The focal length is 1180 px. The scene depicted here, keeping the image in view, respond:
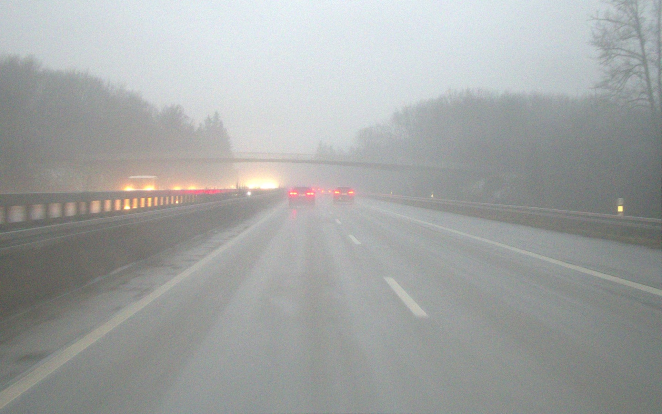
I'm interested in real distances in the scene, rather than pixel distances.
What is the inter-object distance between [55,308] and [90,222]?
9137 mm

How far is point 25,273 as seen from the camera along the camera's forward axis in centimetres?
1337

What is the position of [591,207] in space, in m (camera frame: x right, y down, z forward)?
(8.18, 0.16, 36.84)

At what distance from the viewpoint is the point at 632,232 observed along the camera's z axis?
36.7m

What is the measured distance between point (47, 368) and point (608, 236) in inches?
1172

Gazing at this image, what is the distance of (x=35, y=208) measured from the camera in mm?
18544

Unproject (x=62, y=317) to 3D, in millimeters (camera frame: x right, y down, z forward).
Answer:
(-2984, 1275, 13214)

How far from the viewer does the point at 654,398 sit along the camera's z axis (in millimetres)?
8689

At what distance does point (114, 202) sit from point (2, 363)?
1534cm

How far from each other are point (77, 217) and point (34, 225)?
3059mm

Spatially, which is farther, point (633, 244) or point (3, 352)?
point (633, 244)

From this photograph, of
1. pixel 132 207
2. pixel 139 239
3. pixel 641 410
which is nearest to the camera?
pixel 641 410

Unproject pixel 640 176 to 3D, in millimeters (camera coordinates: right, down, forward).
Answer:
(9657, -815, 36593)

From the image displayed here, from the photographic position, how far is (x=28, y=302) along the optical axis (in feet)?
41.6

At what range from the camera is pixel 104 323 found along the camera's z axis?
41.8 feet

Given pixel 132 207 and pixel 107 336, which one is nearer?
pixel 107 336

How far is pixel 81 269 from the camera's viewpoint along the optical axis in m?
15.8

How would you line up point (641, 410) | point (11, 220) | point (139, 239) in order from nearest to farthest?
point (641, 410), point (11, 220), point (139, 239)

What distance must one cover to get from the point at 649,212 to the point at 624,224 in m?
0.85

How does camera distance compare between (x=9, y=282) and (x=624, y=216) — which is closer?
(x=9, y=282)

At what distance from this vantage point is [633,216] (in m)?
36.7

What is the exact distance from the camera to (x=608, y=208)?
3690 cm

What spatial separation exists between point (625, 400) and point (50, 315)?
22.8 ft
